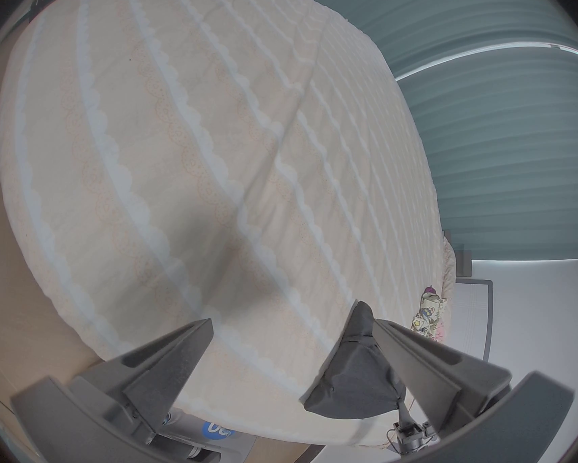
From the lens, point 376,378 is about 8.8 in away.
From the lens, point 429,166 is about 46.3 in away.
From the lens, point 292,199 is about 7.7 in away.
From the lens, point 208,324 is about 3.3 in away.
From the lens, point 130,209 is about 4.0 in away.
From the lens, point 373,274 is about 12.1 in away.
